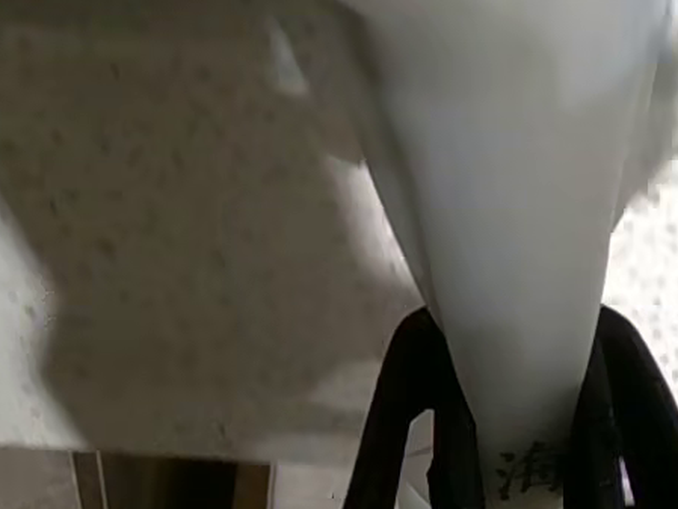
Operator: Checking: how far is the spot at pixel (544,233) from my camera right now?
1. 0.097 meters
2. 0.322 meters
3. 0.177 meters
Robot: 1
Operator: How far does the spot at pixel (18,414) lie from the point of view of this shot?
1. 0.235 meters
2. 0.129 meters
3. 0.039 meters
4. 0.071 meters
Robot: 1
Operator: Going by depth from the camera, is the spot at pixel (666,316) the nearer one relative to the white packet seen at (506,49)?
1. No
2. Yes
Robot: 1
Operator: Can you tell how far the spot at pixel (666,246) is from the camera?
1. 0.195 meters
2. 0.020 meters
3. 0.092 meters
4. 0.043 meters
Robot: 1
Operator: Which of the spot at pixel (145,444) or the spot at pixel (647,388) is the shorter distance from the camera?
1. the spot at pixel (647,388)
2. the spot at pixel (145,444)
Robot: 1
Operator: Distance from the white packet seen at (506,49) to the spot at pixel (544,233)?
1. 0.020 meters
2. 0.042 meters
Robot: 1
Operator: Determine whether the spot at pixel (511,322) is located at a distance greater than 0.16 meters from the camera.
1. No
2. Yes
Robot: 1
